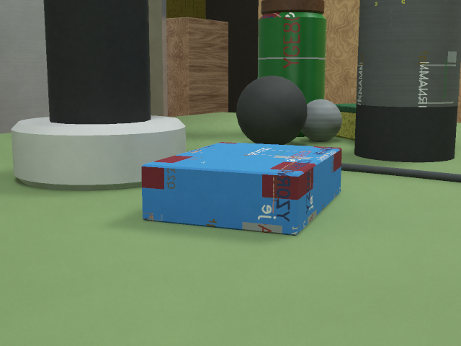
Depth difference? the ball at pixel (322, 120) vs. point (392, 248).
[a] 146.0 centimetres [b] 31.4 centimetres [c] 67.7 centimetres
b
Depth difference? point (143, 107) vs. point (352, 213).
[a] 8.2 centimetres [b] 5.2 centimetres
a
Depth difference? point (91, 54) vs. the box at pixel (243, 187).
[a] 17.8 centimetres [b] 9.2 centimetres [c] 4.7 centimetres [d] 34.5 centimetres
b
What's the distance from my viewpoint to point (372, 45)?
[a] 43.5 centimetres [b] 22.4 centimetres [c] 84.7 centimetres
a
